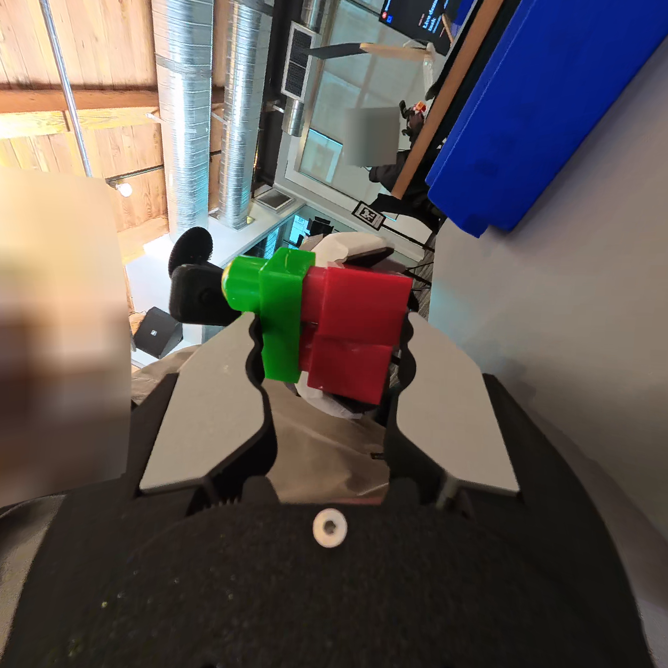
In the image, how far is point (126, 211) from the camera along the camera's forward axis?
3.00m

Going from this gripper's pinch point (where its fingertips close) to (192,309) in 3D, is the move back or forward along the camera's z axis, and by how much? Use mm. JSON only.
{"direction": "forward", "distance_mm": 69}

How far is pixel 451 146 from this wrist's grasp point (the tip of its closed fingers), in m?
0.44

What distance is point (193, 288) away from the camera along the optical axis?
21.0 cm

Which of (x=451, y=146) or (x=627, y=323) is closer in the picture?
(x=627, y=323)

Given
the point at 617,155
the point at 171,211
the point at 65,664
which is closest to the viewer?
the point at 65,664

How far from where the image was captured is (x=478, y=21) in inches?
19.70

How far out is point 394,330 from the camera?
12.9 centimetres

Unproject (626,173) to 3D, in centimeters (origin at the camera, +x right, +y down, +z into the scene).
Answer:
(19.4, -10.7, 18.6)

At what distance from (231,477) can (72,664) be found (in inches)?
1.26

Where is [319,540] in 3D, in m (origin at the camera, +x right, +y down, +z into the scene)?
(-0.003, 0.036, 0.049)

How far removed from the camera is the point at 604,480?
114mm

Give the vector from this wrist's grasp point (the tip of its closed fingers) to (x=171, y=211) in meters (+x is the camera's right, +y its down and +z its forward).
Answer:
(-1.740, -1.302, 2.861)

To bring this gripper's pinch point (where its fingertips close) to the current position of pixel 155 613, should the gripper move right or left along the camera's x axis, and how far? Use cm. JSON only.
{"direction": "left", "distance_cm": 2.5}

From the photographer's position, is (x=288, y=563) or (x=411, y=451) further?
(x=411, y=451)

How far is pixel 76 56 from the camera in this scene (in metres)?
2.06

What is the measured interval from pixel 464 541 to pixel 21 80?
3.25 meters

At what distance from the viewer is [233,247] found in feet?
12.01

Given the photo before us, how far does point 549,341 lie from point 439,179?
19.9 centimetres

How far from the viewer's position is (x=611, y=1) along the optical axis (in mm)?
209

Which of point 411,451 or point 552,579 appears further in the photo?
point 411,451

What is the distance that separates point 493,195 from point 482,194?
0.01m

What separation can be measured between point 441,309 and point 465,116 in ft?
0.94

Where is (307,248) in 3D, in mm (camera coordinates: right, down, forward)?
(-18, -60, 197)

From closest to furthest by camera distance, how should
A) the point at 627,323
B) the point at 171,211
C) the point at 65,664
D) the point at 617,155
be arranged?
the point at 65,664 → the point at 627,323 → the point at 617,155 → the point at 171,211

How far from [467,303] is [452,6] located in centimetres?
390.1

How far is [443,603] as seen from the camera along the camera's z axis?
0.04 metres
